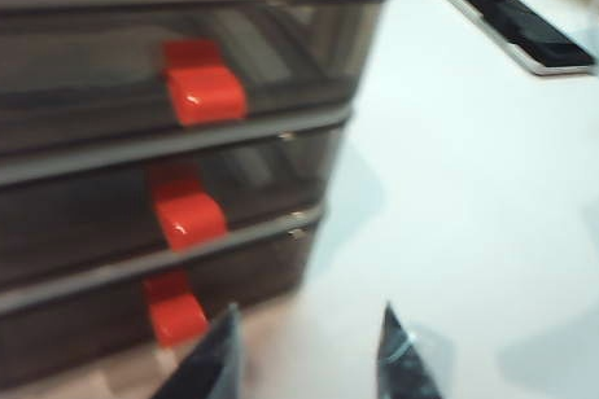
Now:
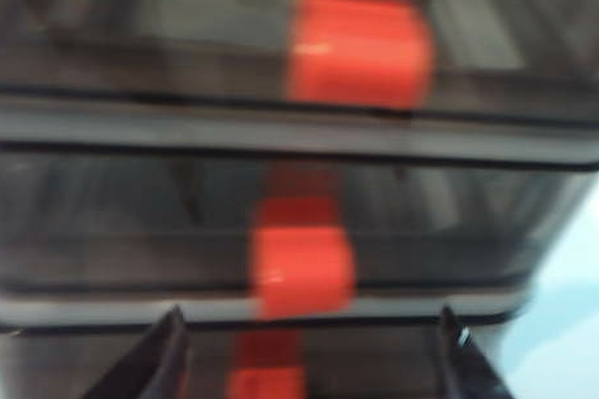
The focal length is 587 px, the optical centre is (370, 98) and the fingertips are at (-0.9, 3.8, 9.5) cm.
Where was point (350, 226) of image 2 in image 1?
[210, 192]
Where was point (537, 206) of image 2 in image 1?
[317, 154]
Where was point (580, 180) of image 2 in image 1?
[335, 133]
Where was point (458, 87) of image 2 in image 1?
[260, 96]
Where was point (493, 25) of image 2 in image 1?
[270, 52]
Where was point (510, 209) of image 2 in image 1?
[303, 159]
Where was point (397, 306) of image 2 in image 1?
[249, 234]
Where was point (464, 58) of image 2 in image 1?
[258, 78]
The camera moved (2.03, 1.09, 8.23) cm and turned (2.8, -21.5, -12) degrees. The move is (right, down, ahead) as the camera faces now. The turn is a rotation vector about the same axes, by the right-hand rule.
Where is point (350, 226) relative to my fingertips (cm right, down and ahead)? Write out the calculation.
Same point in image 1: (210, 192)
Lens distortion: small
Corrected for the turn = (210, 192) rotated by (-2.8, 21.5, 12) degrees = (414, 206)
Parallax in x = 414 - 350 = 64 px
Pixels from centre = 414 - 370 = 44 px
Depth = (focal length * move right - pixels from centre * move ahead) / parallax = (587 * 2.03 - 44 * 8.23) / 64 = (1191.61 - 362.12) / 64 = 829.49 / 64 = 13.0 cm
Right of the camera = (x - centre x) * depth / focal length = (350 - 370) * 13.0 / 587 = -0.4 cm
Down from the camera = (y - centre y) * depth / focal length = (226 - 98) * 13.0 / 587 = 2.8 cm
Offset = (right, down, depth) - fingertips = (-0.4, 2.8, 13.0) - (-0.9, 3.8, 9.5) = (0.5, -1.0, 3.5) cm
Would closing now pinch that exact spot? no
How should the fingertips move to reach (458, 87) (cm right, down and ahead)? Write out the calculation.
Same point in image 1: (260, 96)
Lens distortion: small
Corrected for the turn = (260, 96) rotated by (-2.8, 21.5, 12) degrees = (481, 125)
Parallax in y = 125 - 87 = 38 px
Pixels from centre = 125 - 98 = 27 px
Depth = (focal length * move down - pixels from centre * move ahead) / parallax = (587 * 1.09 - 27 * 8.23) / 38 = (639.83 - 222.21) / 38 = 417.62 / 38 = 11.0 cm
Right of the camera = (x - centre x) * depth / focal length = (458 - 370) * 11.0 / 587 = 1.6 cm
Down from the camera = (y - centre y) * depth / focal length = (87 - 98) * 11.0 / 587 = -0.2 cm
Offset = (right, down, depth) - fingertips = (1.6, -0.2, 11.0) - (-0.9, 3.8, 9.5) = (2.5, -4.0, 1.5) cm
Would closing now pinch that exact spot? no
